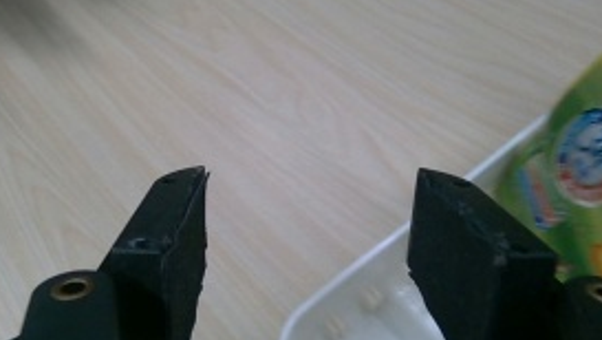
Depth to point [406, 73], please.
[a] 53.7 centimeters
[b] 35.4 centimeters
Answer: b
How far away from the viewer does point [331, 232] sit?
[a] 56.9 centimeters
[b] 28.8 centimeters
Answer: b
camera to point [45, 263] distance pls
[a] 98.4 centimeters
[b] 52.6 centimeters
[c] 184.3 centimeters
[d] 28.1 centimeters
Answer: d
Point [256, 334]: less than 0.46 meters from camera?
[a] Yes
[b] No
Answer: a
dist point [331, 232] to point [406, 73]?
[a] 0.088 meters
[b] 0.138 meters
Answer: b
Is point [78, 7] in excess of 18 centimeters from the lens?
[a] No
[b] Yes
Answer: b
